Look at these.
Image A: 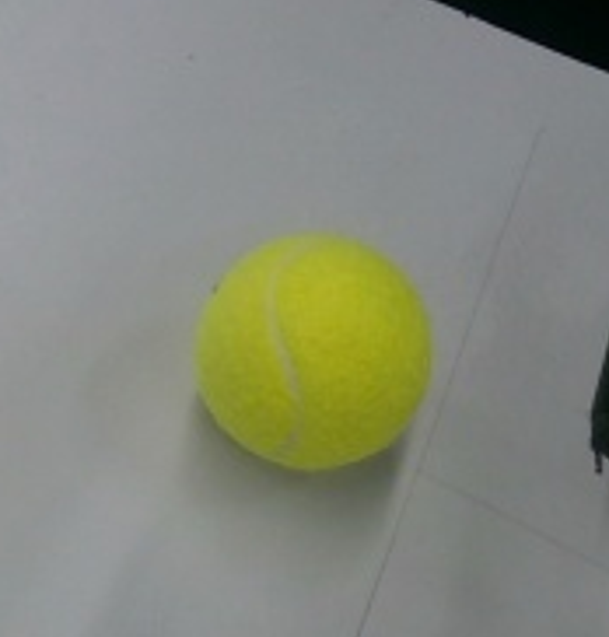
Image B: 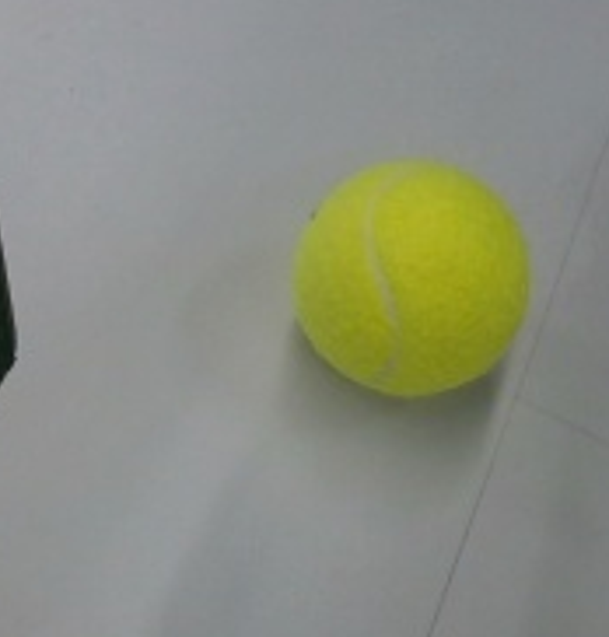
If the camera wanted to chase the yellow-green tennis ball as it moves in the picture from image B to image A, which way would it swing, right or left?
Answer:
left
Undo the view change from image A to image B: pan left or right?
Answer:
right
